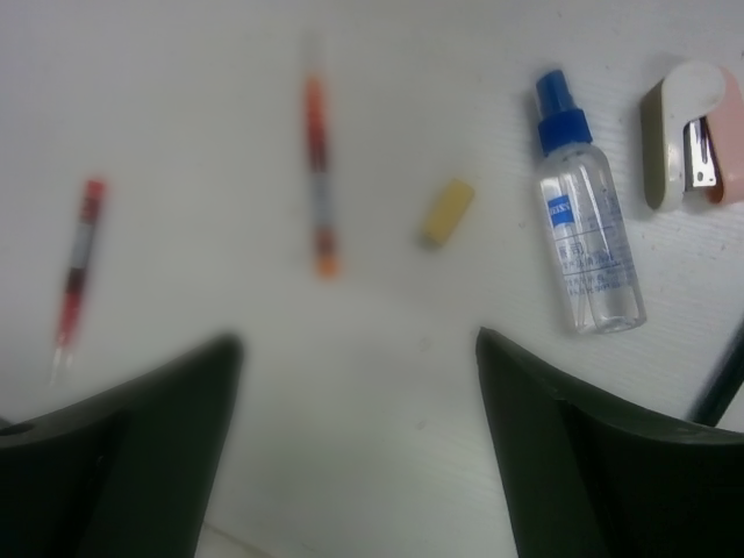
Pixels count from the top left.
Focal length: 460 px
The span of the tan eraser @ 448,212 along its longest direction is 3.5 centimetres.
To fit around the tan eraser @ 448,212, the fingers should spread 1.5 centimetres.
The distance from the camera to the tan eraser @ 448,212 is 23.5 centimetres.
